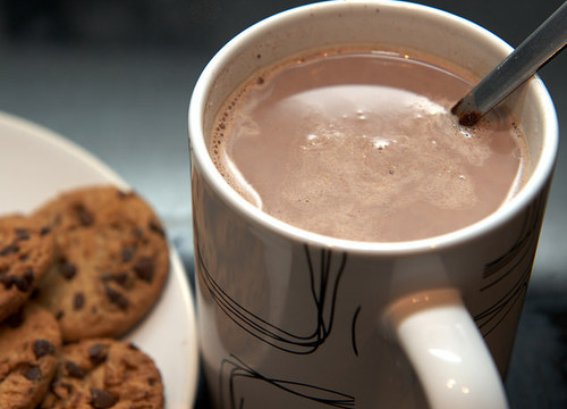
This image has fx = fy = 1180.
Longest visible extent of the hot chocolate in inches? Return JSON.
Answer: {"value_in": 3.0}
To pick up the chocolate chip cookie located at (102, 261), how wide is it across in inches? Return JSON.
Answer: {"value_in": 1.8}
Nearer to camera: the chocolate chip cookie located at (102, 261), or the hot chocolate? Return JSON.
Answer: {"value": "hot chocolate"}
